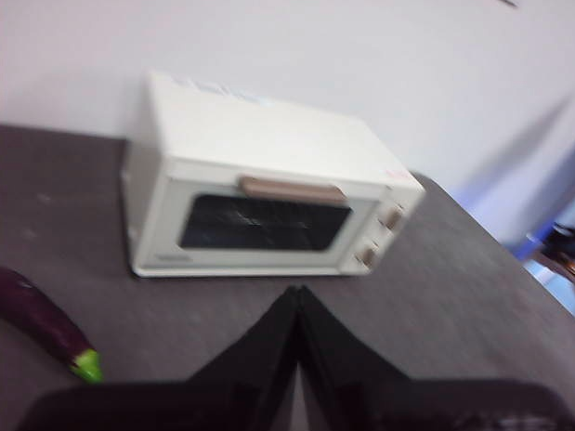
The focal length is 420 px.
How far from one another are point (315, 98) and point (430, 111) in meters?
0.34

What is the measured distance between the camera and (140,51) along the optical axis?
0.69 m

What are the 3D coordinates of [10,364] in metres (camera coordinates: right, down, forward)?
(-0.260, 0.140, 0.403)

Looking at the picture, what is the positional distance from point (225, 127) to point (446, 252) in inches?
23.03

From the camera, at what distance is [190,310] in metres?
0.53

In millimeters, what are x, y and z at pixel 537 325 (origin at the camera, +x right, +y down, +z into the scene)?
(472, 208, 792)

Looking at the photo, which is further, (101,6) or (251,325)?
(101,6)

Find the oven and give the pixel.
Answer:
[261, 211]

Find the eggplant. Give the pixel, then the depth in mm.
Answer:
[44, 321], 411 mm

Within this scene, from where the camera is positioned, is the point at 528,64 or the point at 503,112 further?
the point at 503,112

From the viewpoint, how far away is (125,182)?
603mm

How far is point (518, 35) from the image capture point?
0.99 metres

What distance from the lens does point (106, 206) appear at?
24.23 inches

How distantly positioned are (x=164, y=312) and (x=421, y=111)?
31.79 inches

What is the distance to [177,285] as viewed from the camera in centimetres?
54.9

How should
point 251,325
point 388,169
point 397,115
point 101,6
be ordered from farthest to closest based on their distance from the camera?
point 397,115, point 101,6, point 388,169, point 251,325

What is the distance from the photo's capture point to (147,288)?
529 mm

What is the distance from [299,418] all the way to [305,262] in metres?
0.21

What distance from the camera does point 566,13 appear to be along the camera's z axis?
998 millimetres
